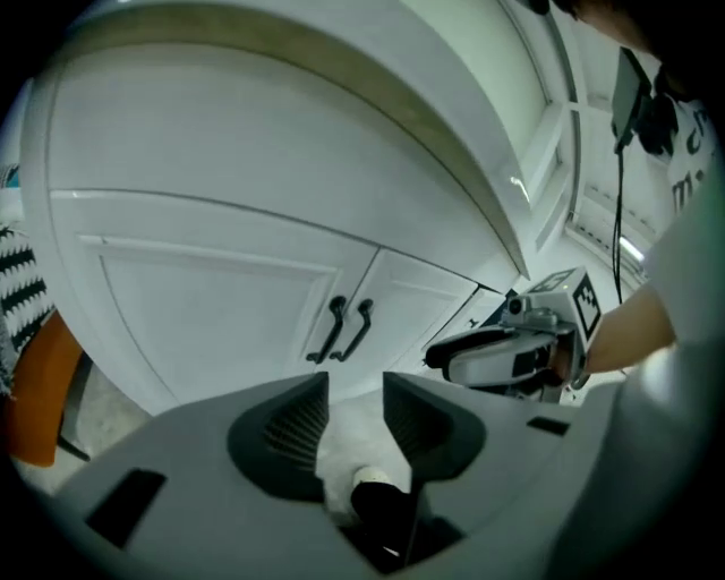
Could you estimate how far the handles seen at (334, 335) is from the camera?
19 cm.
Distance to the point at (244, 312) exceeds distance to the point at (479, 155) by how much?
5 cm.
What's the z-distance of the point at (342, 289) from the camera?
17 cm.
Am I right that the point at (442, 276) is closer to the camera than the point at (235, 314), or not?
No.
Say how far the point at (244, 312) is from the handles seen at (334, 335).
10 cm.
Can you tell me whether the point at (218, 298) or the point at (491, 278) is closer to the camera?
The point at (218, 298).
